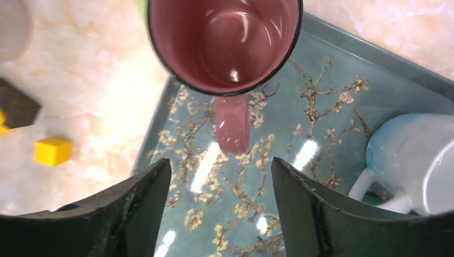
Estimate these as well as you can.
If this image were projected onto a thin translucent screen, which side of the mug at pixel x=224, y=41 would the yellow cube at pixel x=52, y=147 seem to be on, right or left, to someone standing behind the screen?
Right.
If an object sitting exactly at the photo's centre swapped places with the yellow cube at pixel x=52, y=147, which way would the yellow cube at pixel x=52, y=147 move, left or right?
Right.
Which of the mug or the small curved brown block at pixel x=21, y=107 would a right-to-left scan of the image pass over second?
The small curved brown block.
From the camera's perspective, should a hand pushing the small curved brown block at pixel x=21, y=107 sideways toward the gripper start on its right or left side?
Left.
